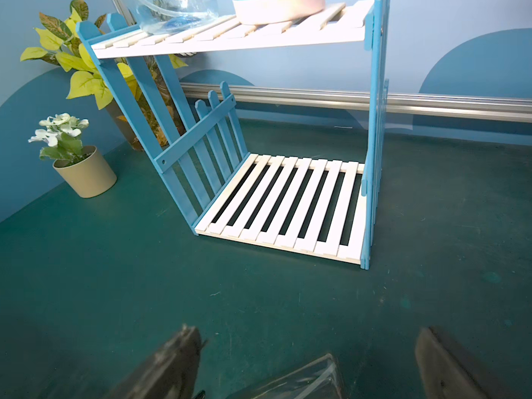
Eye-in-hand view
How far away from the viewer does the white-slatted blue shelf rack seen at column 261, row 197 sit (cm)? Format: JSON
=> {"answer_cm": 49.2}
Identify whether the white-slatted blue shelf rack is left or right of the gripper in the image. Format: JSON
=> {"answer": "left"}
